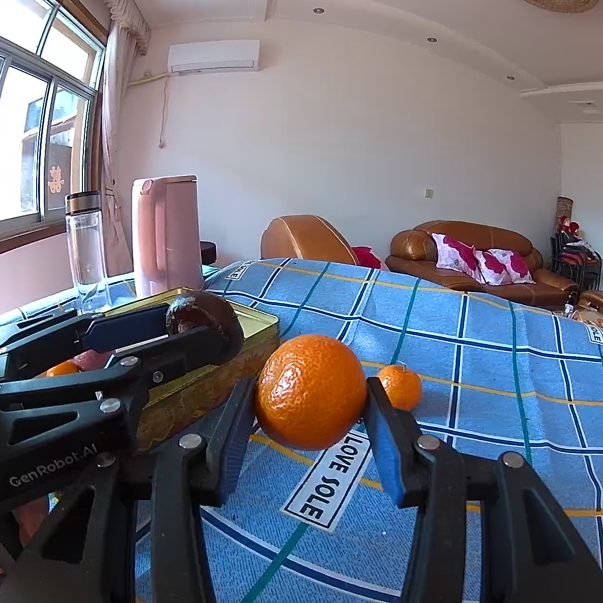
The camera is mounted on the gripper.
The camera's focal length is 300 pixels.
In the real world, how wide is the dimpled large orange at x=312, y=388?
Roughly 4.0 cm
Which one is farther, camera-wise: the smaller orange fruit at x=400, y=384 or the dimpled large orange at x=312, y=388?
The smaller orange fruit
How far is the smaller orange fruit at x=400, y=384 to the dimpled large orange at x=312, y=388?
Roughly 17.2 cm
